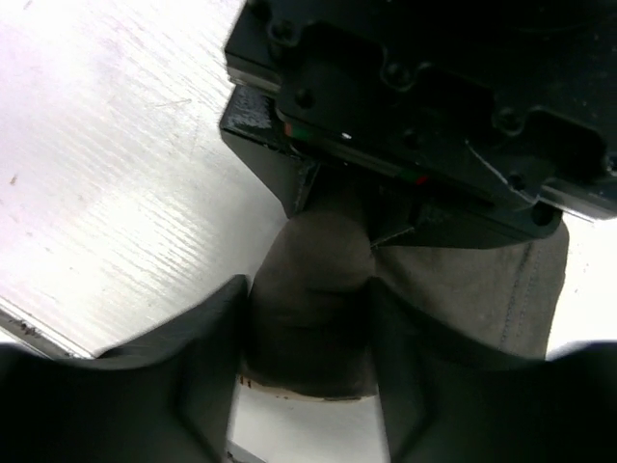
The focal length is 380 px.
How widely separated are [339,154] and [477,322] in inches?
5.46

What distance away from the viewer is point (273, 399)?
0.168 metres

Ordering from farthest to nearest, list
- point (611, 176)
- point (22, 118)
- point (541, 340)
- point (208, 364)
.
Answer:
point (541, 340) → point (22, 118) → point (208, 364) → point (611, 176)

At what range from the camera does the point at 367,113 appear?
0.213 ft

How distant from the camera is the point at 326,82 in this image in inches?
2.54

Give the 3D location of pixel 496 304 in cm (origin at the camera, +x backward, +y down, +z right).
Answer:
(-17.7, 3.5, 8.9)

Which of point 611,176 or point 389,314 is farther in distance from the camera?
point 389,314

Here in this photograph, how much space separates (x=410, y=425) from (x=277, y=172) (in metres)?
0.066

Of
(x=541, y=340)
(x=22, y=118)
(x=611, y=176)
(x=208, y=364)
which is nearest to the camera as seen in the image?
(x=611, y=176)

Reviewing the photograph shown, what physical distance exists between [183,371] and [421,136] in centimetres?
6.0

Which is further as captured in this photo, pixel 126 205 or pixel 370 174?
pixel 126 205

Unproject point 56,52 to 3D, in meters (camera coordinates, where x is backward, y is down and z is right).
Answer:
(-0.145, -0.069, -0.097)

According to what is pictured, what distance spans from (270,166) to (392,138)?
0.039 metres

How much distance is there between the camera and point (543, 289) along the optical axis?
0.180 metres

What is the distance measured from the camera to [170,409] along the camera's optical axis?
0.062 m

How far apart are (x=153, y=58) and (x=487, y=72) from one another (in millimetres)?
133

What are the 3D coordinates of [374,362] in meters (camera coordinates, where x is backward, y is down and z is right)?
(-0.121, 0.042, 0.022)

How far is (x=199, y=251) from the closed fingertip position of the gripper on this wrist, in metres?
0.044

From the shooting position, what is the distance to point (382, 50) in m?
0.062

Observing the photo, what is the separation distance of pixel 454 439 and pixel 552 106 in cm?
5.7

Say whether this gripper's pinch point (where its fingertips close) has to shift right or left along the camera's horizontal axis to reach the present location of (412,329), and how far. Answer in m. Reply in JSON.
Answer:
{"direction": "right", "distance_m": 0.028}

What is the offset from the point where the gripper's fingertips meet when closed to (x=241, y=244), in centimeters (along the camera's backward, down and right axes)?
(-1.1, -1.3, -2.5)

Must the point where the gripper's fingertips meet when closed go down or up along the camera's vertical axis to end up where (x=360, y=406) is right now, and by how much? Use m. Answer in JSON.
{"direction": "down", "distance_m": 0.062}

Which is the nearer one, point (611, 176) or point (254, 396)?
point (611, 176)

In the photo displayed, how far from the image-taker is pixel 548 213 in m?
0.080

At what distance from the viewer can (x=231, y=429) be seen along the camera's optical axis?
0.167 m

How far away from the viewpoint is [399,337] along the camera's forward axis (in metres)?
0.087
